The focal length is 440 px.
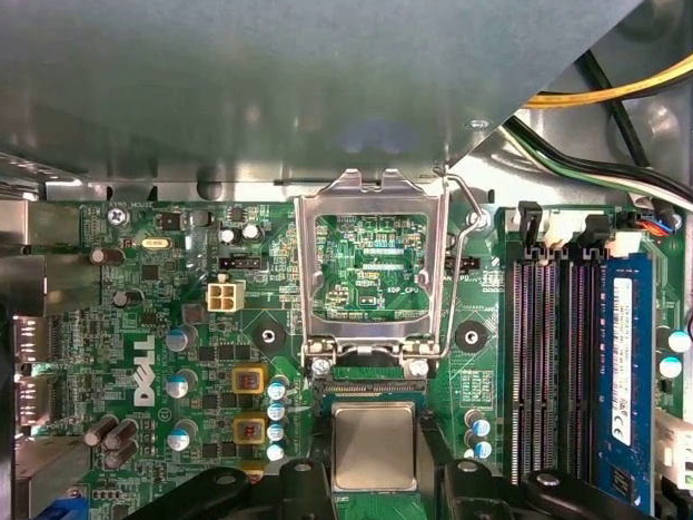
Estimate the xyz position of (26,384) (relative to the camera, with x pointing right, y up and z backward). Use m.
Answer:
(-0.116, -0.045, -0.158)

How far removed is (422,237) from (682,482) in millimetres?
116

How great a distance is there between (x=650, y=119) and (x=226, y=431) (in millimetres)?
205

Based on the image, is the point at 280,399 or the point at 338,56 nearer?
the point at 338,56

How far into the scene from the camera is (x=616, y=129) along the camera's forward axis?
0.565 feet

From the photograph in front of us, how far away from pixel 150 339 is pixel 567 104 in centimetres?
16.2

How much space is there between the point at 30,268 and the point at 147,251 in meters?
0.038

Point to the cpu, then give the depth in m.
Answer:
[374, 444], 0.155 m

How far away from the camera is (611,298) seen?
150 mm

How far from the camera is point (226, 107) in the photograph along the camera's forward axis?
8.6 centimetres

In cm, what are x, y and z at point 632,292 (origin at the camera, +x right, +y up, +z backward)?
(9.3, -1.0, -14.0)

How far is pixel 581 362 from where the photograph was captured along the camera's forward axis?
157mm

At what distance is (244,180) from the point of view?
0.165 m

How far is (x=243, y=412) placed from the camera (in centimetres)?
16.2

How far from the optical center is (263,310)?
0.164 meters

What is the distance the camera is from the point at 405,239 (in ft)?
0.535

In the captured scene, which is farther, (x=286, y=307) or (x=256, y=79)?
(x=286, y=307)
